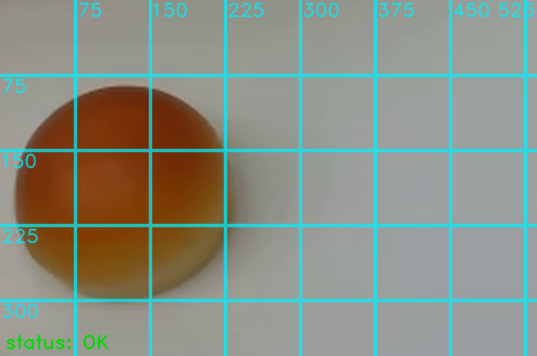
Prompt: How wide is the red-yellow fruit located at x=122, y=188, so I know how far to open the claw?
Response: 2.5 inches

